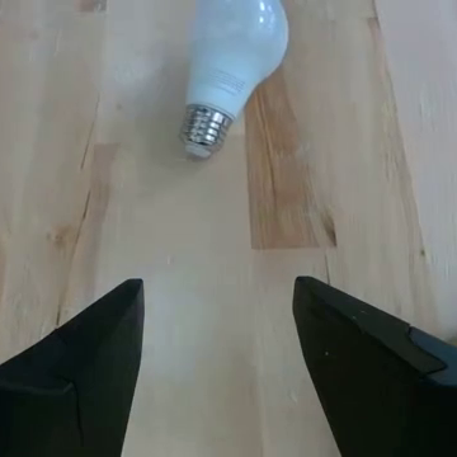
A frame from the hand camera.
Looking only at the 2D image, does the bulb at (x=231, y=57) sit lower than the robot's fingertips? No
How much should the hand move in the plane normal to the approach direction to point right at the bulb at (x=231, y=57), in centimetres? 1.0cm right, 6.2cm up
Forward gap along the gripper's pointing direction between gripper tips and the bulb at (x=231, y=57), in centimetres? About 14.0cm
